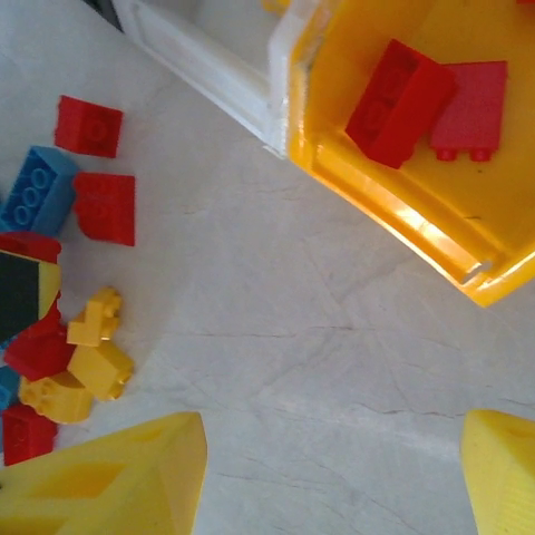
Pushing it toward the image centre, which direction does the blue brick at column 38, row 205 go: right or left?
Right
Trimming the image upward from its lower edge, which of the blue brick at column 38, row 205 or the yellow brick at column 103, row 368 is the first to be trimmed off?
The yellow brick
